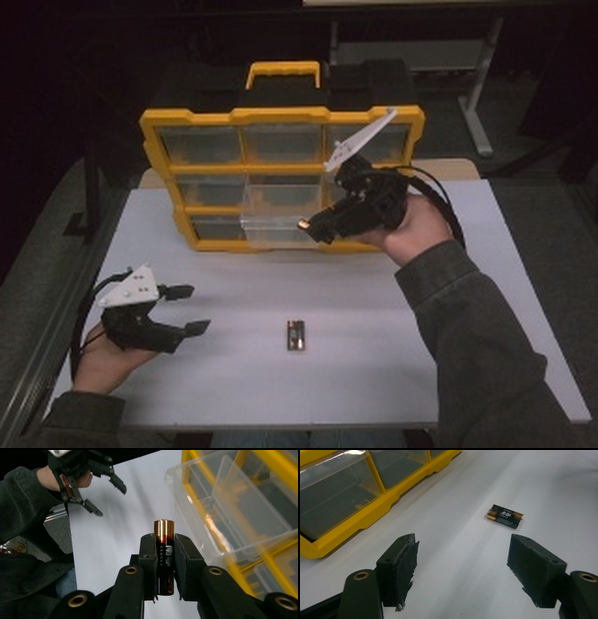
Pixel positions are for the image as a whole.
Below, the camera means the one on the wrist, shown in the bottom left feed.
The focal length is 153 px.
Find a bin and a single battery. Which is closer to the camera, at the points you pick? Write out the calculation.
Bin: pixel (225, 503), depth: about 24.6 cm
Single battery: pixel (164, 556), depth: about 9.7 cm
Depths: 9.7 < 24.6
Answer: single battery
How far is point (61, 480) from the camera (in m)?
0.270
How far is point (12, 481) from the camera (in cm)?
30.8
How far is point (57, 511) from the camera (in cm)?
120.1
